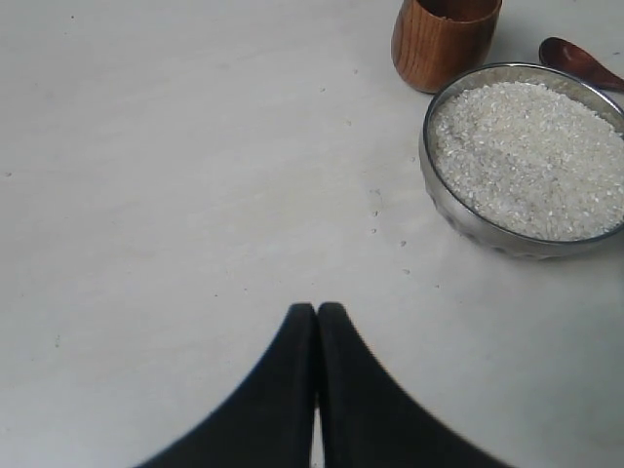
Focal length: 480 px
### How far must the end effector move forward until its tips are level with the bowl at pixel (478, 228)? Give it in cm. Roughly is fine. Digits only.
16

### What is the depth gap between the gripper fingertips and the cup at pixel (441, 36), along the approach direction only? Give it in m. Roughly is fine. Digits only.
0.27

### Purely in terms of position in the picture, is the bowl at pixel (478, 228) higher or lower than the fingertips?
higher

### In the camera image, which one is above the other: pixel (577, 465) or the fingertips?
the fingertips

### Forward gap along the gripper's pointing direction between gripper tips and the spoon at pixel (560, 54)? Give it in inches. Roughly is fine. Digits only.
14

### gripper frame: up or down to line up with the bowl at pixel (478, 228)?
down

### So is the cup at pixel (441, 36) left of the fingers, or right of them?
right

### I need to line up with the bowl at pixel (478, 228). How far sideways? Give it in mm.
right 98

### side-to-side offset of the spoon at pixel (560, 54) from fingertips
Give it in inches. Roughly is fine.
right 9

